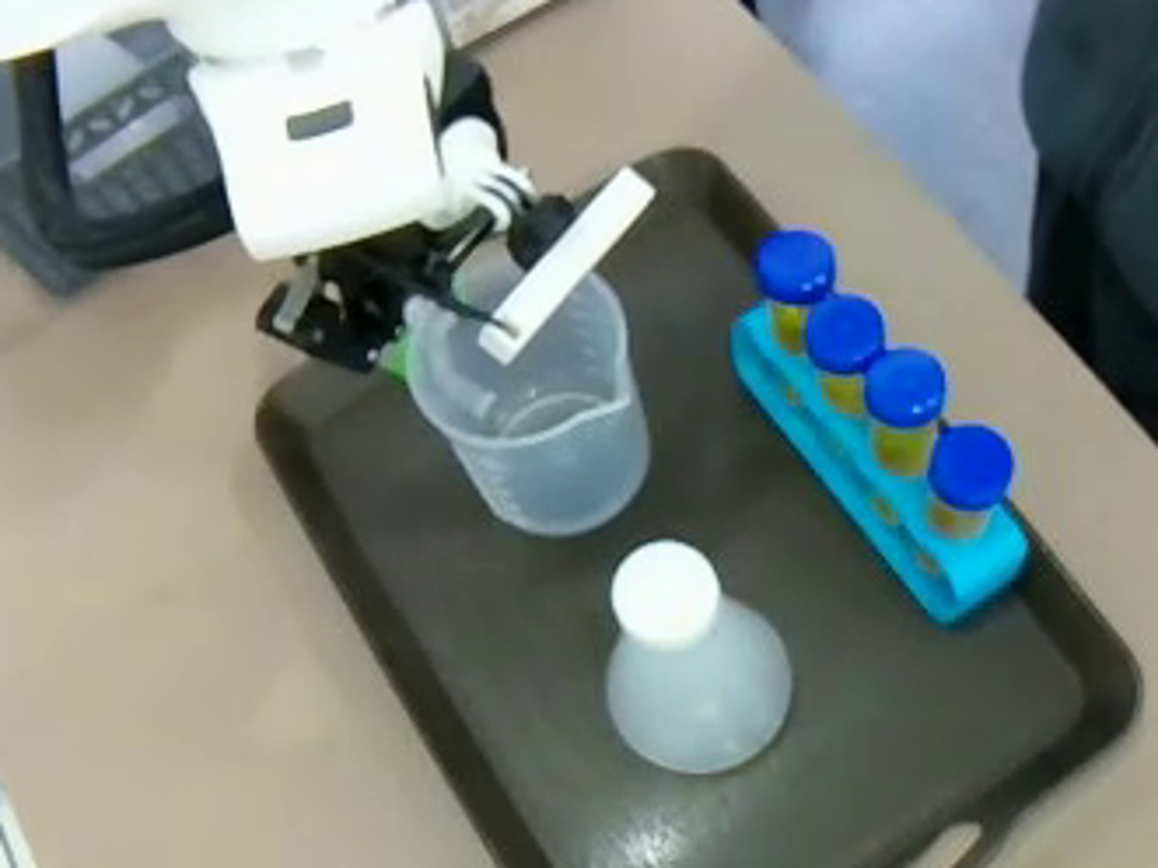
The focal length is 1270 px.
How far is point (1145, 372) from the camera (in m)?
0.776
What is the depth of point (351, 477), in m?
0.638
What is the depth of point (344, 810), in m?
0.582
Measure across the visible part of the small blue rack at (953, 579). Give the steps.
True size: about 18.0 cm
Edge pixels: (733, 326), (998, 591)
Apparent size = sqrt((998 - 733)^2 + (591 - 326)^2) = 375 px
